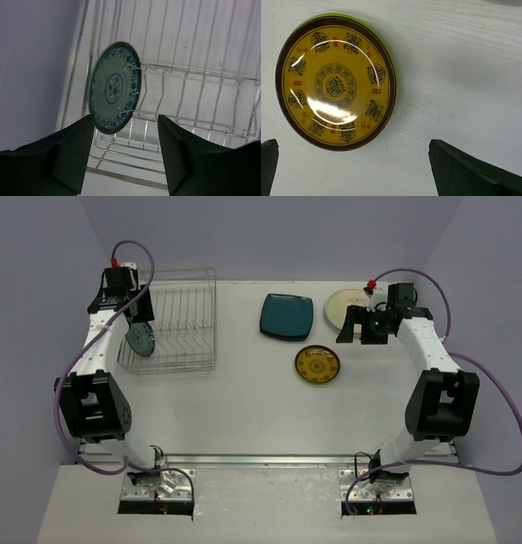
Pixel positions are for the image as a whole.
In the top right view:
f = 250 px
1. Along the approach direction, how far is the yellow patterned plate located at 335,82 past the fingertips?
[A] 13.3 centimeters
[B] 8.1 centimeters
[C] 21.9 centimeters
A
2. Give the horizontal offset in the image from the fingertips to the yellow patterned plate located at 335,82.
2.0 centimeters left
